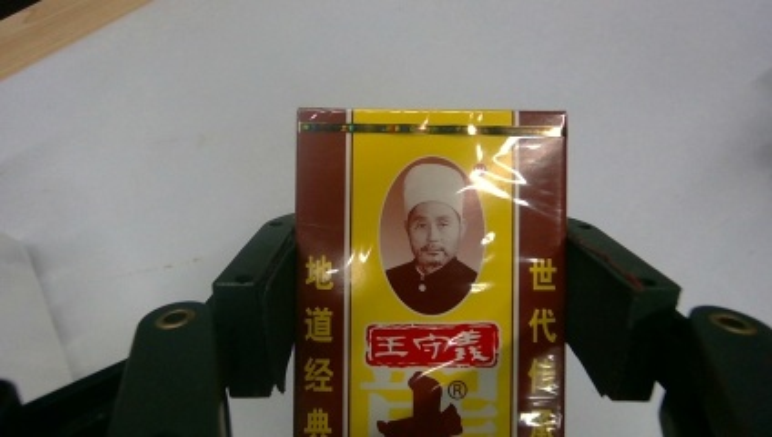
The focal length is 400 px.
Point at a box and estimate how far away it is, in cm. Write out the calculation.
Position in the image: (430, 203)
Edges: (299, 273), (565, 273)
Size in pixels = 565 − 299 = 266 px
True size ≈ 5.1 cm
Depth = focal length × true size ÷ size in pixels = 400 × 5.1 ÷ 266 = 7.7 cm
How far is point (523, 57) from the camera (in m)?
0.23
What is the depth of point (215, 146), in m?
0.21
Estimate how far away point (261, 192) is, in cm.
20.3
